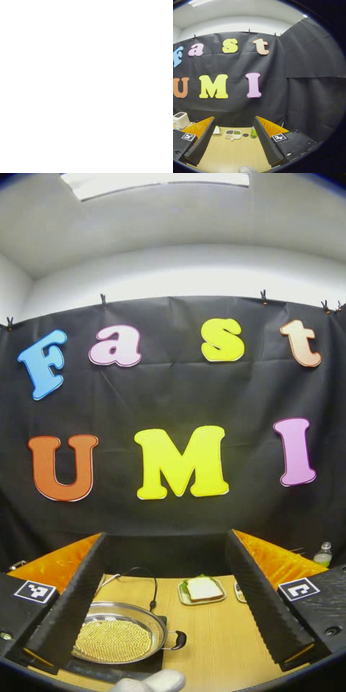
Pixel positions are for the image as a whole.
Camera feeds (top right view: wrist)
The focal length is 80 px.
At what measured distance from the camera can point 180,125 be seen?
14.32 inches

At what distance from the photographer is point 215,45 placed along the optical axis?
752 millimetres

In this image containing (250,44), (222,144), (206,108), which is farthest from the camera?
(250,44)

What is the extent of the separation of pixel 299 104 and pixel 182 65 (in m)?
1.54

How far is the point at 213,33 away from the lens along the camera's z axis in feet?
2.37

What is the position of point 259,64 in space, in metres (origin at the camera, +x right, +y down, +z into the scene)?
(0.013, -0.296, 0.913)

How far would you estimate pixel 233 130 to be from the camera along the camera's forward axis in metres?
0.64

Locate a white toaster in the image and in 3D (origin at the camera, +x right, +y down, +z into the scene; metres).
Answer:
(180, 119), at (-0.747, 0.395, 0.394)

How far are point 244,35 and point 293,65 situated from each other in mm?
781

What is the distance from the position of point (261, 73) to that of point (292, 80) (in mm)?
396

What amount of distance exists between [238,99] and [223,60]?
0.57m

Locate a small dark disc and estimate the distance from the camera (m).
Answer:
(245,135), 0.608 m

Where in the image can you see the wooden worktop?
[226,153]

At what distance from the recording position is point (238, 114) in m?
0.85

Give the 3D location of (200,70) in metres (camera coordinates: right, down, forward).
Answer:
(-0.679, -0.239, 0.712)

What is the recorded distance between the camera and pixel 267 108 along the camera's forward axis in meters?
0.95

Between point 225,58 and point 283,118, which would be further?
point 283,118

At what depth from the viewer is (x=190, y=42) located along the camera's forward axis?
23.60 inches

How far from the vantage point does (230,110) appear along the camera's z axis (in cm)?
82.2

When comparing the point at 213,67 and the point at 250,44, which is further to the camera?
the point at 250,44
